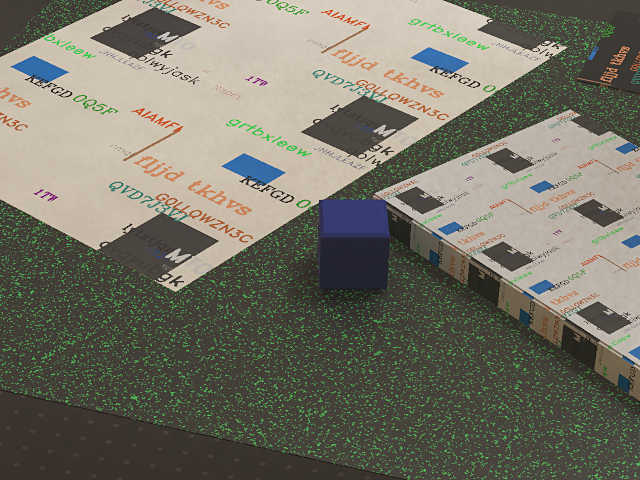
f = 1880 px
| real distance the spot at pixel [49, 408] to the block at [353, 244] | 113 cm |
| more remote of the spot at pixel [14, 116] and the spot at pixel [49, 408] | the spot at pixel [49, 408] |
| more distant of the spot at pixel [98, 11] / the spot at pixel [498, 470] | the spot at pixel [98, 11] |
